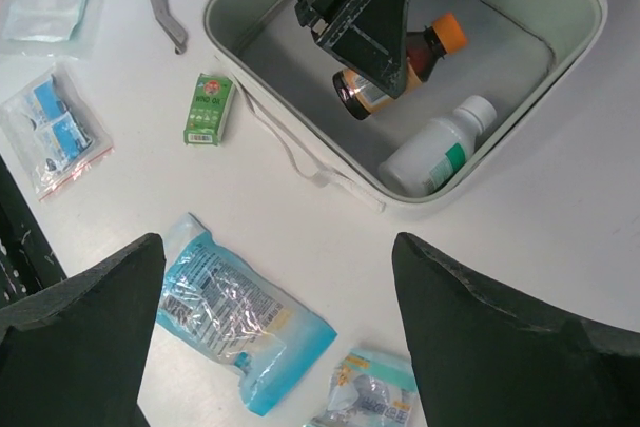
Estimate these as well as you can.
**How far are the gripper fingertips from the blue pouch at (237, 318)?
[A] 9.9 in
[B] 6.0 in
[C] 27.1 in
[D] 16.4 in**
[A]

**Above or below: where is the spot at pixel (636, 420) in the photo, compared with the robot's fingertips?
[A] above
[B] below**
[B]

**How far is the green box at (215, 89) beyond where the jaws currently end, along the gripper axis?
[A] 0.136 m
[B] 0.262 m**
[B]

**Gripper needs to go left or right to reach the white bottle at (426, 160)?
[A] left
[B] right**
[B]

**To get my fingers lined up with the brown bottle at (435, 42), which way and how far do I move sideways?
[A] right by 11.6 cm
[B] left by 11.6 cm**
[A]

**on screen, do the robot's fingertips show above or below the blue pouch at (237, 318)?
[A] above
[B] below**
[A]

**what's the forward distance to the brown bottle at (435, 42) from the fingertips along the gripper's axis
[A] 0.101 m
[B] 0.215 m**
[B]

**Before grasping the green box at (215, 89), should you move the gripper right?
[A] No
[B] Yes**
[A]

